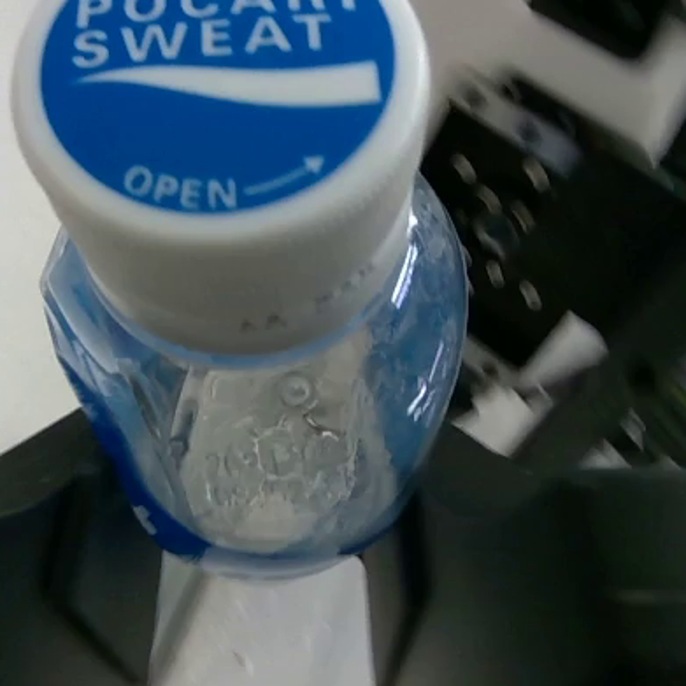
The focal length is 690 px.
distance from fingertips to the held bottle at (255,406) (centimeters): 6.9
